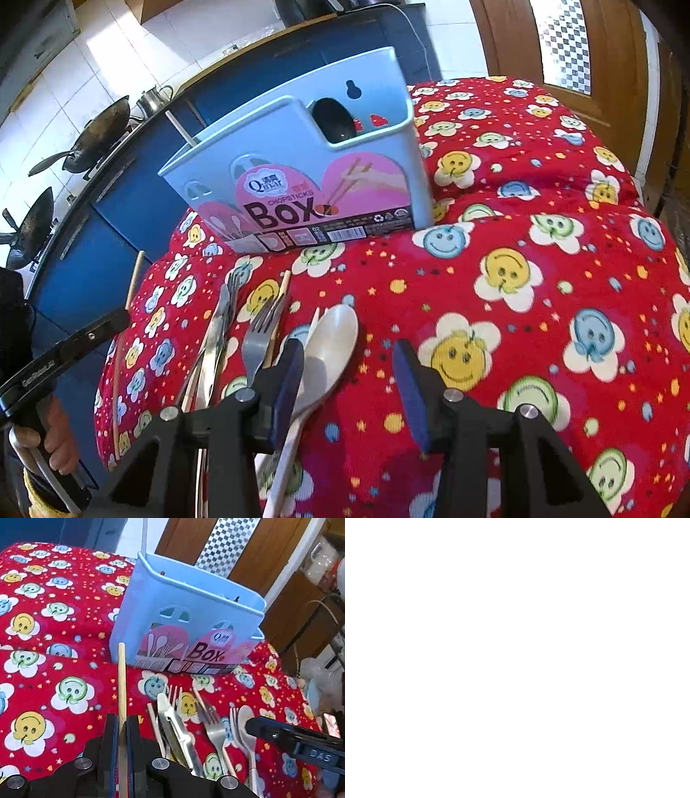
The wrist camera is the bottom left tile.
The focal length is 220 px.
In this image, the depth of the surface at (114,539) is roughly 4 ft.
The 3D distance between the chopstick at (121,690) and the surface at (269,574) comes to 5 ft.
The real-world distance between the box at (183,620) and the surface at (114,539) is approximately 5 ft.
Measured from the camera, the surface at (122,538) is 5 ft away.
Straight-line distance, the surface at (200,562) to the surface at (122,538): 2 ft.
Measured in 3D, the distance from the surface at (166,609) to the surface at (170,522) is 5 ft.
